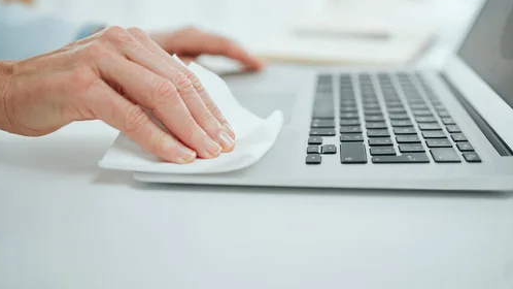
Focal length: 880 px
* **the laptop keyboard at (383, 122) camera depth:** 57.8 cm
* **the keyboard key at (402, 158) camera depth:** 50.7 cm
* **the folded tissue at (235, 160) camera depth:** 49.6 cm
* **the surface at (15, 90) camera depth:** 53.5 cm
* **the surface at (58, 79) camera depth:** 52.3 cm
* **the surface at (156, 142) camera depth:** 51.1 cm
